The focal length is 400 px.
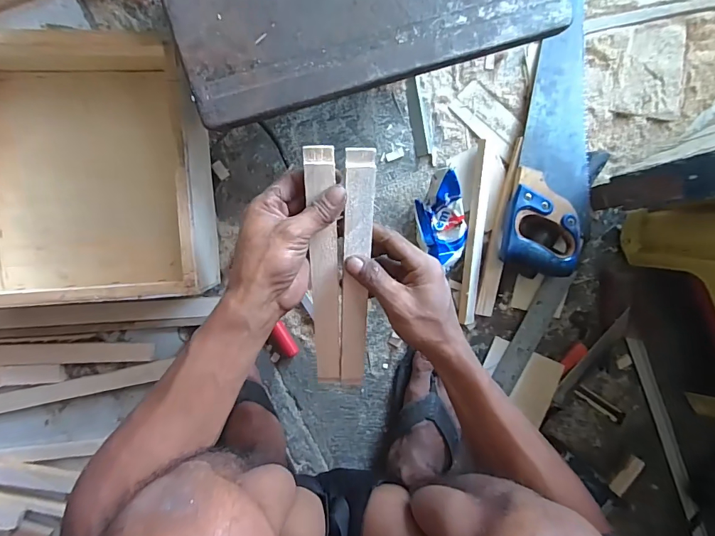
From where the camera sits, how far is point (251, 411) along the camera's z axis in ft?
1.731

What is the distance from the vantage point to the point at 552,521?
8.93 inches

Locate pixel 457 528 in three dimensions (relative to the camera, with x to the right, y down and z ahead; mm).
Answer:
(66, 172, 266)

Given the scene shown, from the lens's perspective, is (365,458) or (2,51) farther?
(365,458)

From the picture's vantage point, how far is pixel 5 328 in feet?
1.692

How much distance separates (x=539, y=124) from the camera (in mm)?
563

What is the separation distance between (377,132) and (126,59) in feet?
1.053

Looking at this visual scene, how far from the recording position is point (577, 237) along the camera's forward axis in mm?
553

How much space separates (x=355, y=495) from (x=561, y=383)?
0.352 meters

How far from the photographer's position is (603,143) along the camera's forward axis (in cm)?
60.5

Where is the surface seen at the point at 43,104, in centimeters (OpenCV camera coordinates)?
(-39.1, -20.3, 50.1)

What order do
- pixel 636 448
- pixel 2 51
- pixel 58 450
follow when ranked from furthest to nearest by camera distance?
pixel 636 448, pixel 58 450, pixel 2 51

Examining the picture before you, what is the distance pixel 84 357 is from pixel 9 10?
0.451m

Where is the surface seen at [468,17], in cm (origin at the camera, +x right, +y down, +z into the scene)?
(9.4, -21.3, 34.3)

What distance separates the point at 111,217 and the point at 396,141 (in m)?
0.404

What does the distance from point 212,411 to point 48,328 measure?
35.0 cm

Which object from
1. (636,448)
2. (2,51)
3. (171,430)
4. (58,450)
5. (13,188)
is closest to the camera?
(171,430)

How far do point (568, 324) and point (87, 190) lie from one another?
0.713 m

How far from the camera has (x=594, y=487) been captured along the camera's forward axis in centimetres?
59.0

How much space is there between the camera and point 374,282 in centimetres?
37.1

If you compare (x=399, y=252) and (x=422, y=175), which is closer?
(x=399, y=252)

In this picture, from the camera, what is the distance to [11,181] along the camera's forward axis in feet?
1.635

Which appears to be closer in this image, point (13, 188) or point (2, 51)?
point (2, 51)
